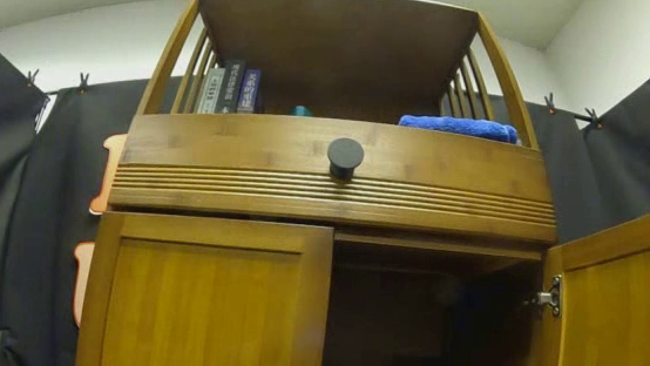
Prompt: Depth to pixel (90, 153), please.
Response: It's about 95.3 centimetres away.

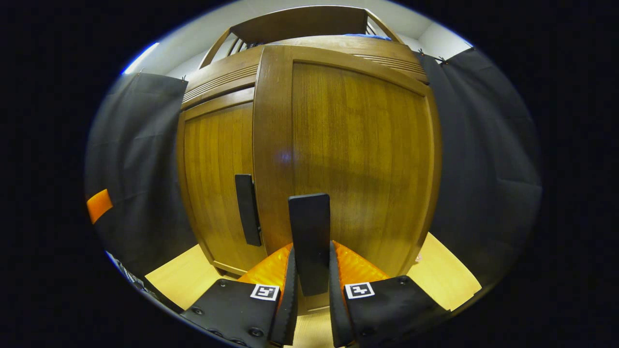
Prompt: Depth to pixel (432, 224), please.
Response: It's about 69.8 centimetres away.

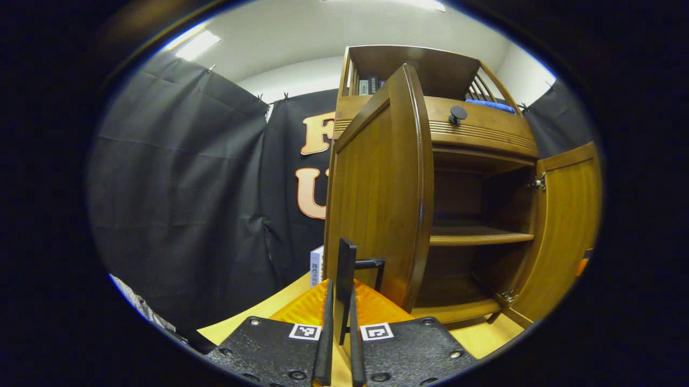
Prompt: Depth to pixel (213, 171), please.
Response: It's about 64.6 centimetres away.

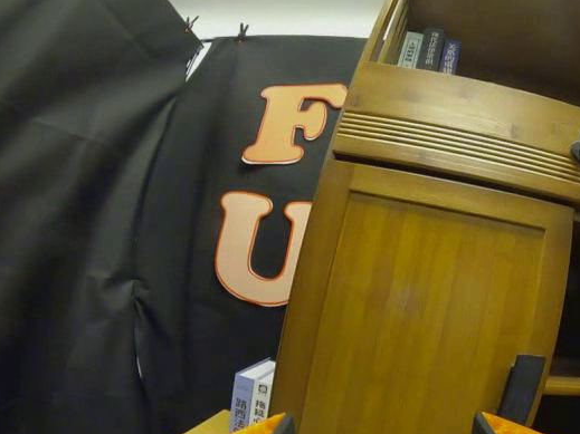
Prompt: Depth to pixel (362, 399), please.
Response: It's about 27.5 centimetres away.

